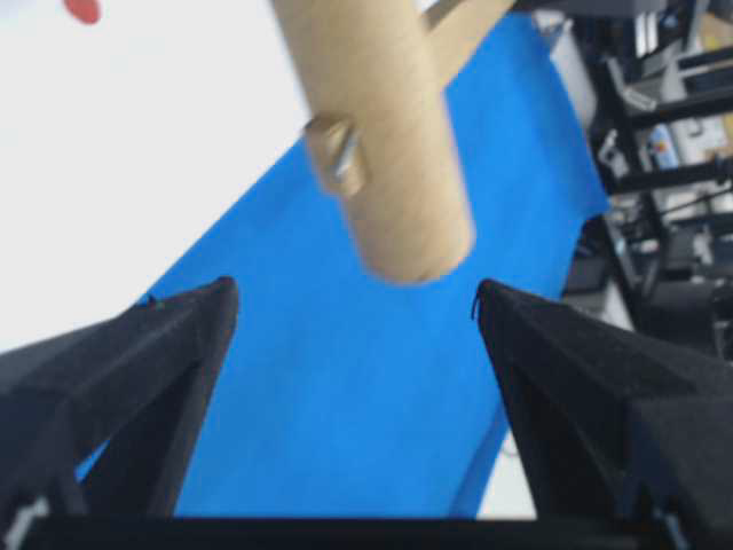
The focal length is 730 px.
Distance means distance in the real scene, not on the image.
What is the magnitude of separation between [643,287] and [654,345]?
2.733ft

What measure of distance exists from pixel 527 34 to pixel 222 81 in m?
0.416

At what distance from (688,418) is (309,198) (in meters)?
0.364

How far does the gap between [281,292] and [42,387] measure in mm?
317

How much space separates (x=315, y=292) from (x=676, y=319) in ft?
1.886

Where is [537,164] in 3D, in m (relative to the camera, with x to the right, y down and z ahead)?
(0.170, -0.120, 0.702)

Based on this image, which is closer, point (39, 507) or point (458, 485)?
point (39, 507)

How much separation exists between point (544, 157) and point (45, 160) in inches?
20.55

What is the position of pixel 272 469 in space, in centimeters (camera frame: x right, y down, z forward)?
(-4.6, 9.5, 39.5)

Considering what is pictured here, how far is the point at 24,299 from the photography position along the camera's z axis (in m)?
0.289

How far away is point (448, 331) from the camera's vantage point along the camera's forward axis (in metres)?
0.553

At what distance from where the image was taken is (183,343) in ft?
0.439

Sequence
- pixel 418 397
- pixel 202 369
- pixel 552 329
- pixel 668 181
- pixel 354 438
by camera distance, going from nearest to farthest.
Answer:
pixel 552 329 → pixel 202 369 → pixel 354 438 → pixel 418 397 → pixel 668 181

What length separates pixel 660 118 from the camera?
0.916 metres

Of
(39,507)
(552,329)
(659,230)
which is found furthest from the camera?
(659,230)

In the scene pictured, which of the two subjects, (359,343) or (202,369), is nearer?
(202,369)

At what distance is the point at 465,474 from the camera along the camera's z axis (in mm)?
554

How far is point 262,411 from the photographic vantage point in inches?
15.52

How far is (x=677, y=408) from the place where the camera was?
0.307ft

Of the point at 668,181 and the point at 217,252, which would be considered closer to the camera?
the point at 217,252

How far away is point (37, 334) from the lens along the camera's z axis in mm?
292

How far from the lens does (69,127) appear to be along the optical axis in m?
0.313

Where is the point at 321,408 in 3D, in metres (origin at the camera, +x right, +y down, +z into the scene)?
(-0.022, 0.069, 0.432)
